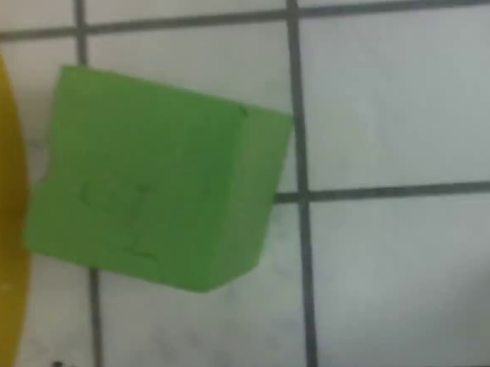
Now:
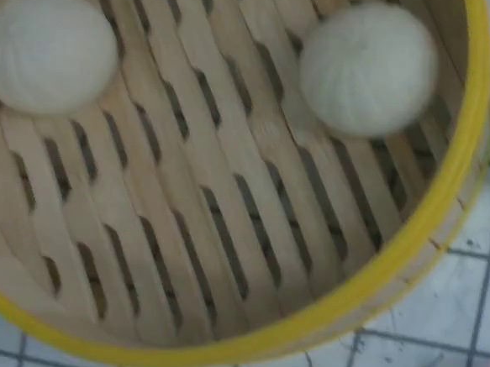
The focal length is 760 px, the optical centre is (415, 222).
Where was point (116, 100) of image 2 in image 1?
out of view
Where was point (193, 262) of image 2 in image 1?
out of view
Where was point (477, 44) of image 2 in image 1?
out of view
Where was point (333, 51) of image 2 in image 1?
out of view
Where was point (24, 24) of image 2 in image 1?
out of view
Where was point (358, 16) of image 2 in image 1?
out of view
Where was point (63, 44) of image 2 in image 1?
out of view
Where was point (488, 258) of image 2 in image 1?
out of view
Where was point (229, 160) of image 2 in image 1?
out of view
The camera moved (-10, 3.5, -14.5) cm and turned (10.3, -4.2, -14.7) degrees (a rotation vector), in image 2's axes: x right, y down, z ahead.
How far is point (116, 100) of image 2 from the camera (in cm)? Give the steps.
In image 1: out of view, so can't triangulate
Depth by eye ≈ 32.1 cm
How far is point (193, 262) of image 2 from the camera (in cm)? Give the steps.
In image 1: out of view, so can't triangulate
Depth by eye ≈ 30.9 cm
